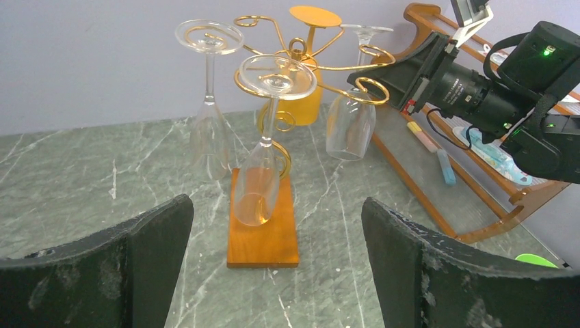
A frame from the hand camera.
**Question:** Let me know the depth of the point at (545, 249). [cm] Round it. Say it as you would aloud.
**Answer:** Sixty-four centimetres.

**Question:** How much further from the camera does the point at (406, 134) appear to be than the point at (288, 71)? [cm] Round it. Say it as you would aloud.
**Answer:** Fifty-six centimetres.

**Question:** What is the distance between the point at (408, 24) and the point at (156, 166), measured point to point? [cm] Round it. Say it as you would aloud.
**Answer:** Seventy-two centimetres.

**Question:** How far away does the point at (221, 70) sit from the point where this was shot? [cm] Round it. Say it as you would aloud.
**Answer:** Seventy centimetres.

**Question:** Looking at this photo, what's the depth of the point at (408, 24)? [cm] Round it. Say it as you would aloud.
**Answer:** Seventy-eight centimetres.

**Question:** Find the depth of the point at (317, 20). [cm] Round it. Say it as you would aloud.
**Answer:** Forty-one centimetres.

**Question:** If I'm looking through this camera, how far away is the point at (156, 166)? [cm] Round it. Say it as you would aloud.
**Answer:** Sixty-one centimetres.

